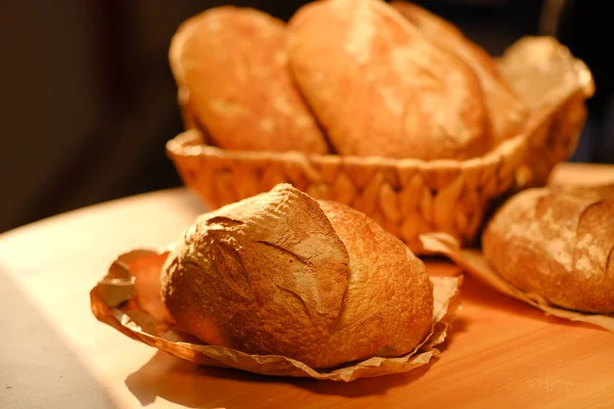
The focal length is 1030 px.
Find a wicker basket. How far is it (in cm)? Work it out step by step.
Pixel: (391, 178)
Edge pixels: (182, 178), (572, 150)
Apparent size = sqrt((572 - 182)**2 + (178 - 150)**2) = 391 px
True size ~ 29.4 cm
Distance from the camera = focal length * true size / apparent size = 1030 * 29.4 / 391 = 77.4 cm
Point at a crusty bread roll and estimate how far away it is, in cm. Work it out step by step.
Pixel: (297, 282)
Edge pixels: (166, 262), (432, 301)
Apparent size = sqrt((432 - 166)**2 + (301 - 262)**2) = 269 px
True size ~ 16.0 cm
Distance from the camera = focal length * true size / apparent size = 1030 * 16.0 / 269 = 61.3 cm
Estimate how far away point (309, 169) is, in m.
0.767
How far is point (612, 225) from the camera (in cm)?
69.0
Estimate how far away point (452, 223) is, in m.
0.772
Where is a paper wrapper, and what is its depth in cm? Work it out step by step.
Pixel: (155, 323)
Edge pixels: (93, 305), (437, 351)
Apparent size = sqrt((437 - 93)**2 + (351 - 305)**2) = 347 px
True size ~ 22.2 cm
Distance from the camera = focal length * true size / apparent size = 1030 * 22.2 / 347 = 65.9 cm
